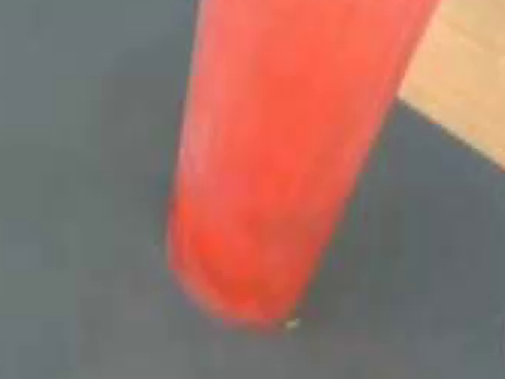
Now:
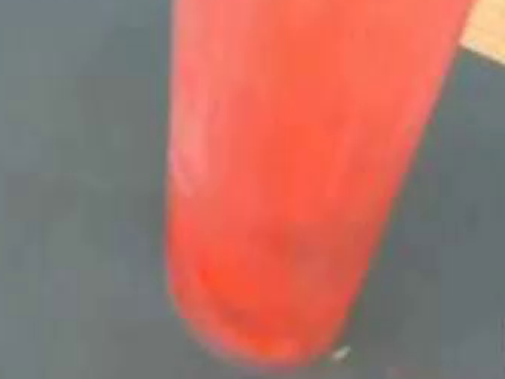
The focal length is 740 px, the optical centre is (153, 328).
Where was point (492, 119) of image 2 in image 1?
[438, 177]
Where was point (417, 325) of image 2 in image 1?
[359, 321]
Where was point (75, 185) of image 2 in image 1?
[104, 171]
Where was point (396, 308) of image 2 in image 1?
[344, 306]
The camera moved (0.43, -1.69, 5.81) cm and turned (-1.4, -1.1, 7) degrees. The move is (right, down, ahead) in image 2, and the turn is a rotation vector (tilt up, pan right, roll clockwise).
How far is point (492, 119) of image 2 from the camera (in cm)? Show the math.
In image 1: (438, 177)
Lens distortion: small, but non-square pixels can throw off triangulation
Depth by eye ≈ 25.0 cm
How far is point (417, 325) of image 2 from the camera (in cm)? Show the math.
In image 1: (359, 321)
Lens distortion: small
Corrected for the turn = (359, 321) rotated by (1.4, 1.1, -7) degrees = (371, 277)
Parallax in y = 277 − 325 = -48 px
Pixels from centre = 277 − 328 = -51 px
Depth = (focal length × move down − pixels from centre × move ahead) ÷ parallax = (740 × (-1.69) − (-51) × 5.81) ÷ (-48) = (-1250.6 − (-296.31)) ÷ (-48) = -954.29 ÷ (-48) = 19.9 cm
